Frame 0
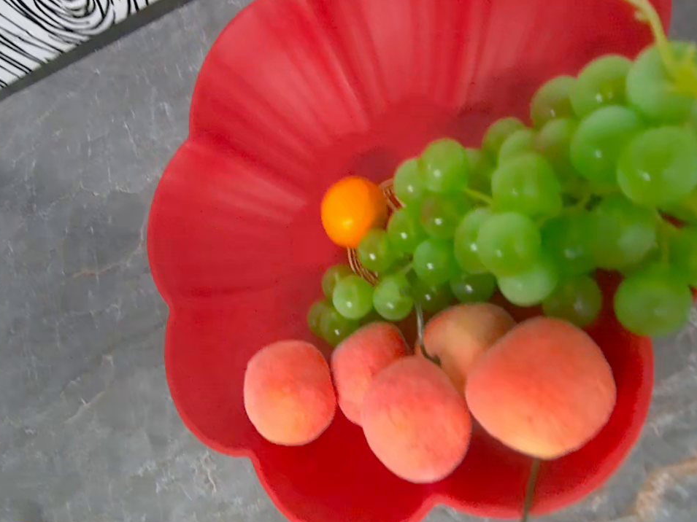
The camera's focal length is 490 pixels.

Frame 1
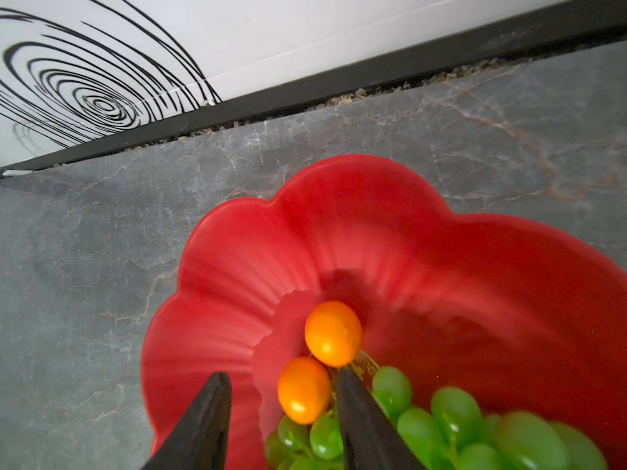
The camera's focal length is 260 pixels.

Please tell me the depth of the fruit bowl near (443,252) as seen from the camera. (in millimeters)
130 millimeters
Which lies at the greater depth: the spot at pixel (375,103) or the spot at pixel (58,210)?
the spot at pixel (58,210)
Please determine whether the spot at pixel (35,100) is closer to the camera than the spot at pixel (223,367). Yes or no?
no
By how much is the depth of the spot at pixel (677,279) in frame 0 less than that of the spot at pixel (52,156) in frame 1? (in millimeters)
228 millimeters
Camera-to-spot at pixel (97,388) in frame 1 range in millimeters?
258 millimeters
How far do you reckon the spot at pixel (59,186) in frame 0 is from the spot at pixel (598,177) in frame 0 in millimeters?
408 millimeters
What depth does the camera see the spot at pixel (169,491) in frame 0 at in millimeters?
292 millimeters
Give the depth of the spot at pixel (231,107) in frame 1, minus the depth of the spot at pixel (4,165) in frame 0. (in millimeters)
-204 millimeters
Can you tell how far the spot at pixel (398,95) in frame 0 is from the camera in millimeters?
268 millimeters
